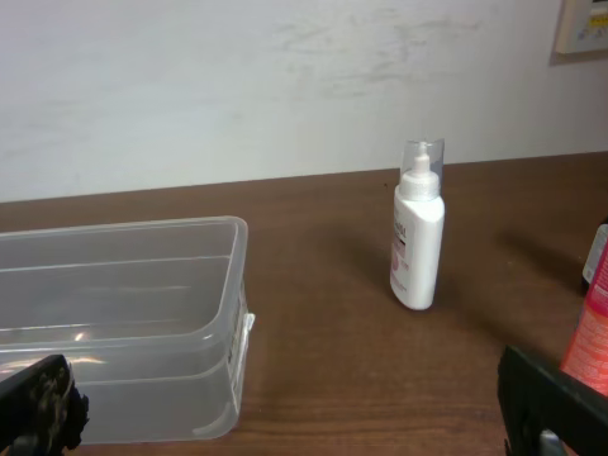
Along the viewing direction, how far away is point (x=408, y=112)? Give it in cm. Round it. 59 cm
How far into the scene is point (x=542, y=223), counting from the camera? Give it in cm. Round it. 47 cm
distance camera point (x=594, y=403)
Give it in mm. 72 mm
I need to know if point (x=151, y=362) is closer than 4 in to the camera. no
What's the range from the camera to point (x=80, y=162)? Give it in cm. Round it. 60 cm
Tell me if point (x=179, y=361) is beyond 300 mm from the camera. no
